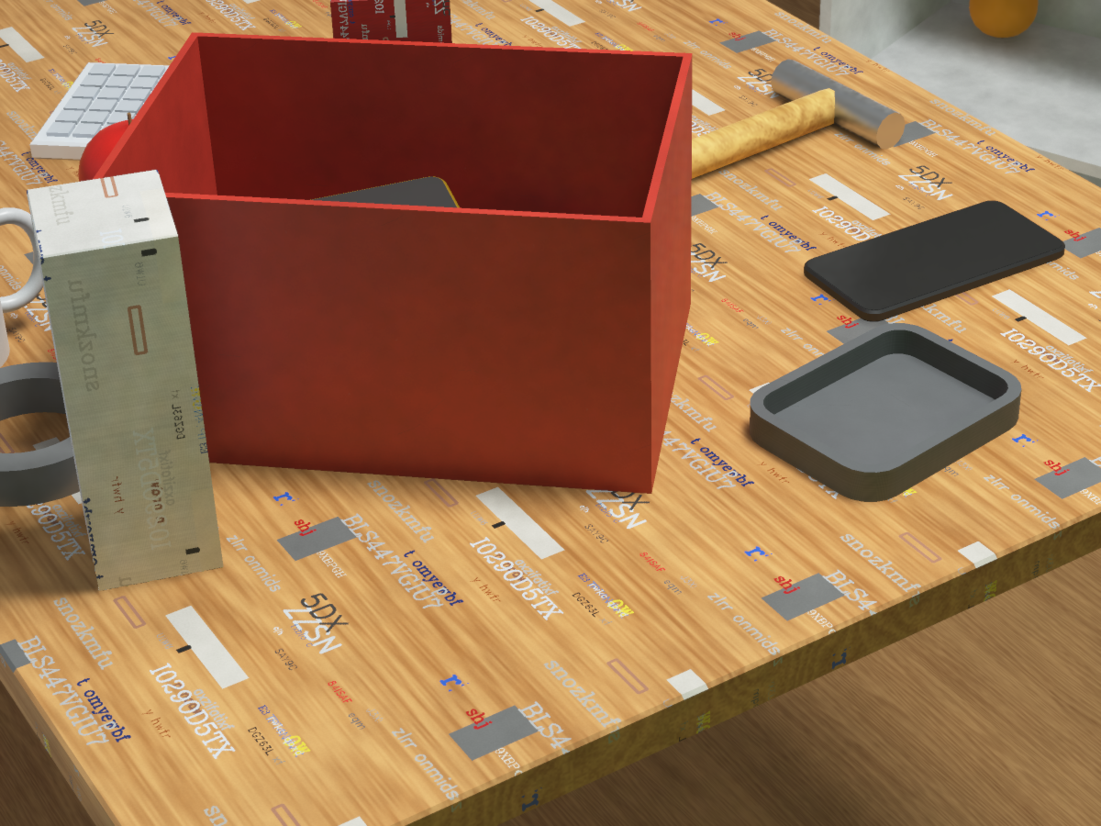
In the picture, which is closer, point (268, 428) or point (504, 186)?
point (268, 428)

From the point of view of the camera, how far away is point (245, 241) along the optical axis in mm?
1201

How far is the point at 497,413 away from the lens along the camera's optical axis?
1.24 m

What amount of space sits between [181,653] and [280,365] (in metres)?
0.18

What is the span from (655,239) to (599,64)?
0.18 metres

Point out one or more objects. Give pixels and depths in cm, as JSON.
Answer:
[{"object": "tray", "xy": [884, 411], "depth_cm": 130.5}]

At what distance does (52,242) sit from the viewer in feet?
3.58

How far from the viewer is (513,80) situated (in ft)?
4.40

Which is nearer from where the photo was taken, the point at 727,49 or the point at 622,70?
the point at 622,70

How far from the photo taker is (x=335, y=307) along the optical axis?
3.987 feet

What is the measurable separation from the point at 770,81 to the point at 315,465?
0.56 m

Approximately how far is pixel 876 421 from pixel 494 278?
0.25m

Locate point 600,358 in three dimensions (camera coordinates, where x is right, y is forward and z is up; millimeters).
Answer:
(26, 1207, 29)

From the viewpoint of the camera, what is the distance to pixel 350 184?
4.590 feet

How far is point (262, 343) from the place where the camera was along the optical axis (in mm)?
1236

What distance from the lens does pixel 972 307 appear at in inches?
55.18

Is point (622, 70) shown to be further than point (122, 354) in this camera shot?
Yes

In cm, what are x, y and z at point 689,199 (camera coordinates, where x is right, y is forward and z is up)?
(8.3, 136.0, 12.7)
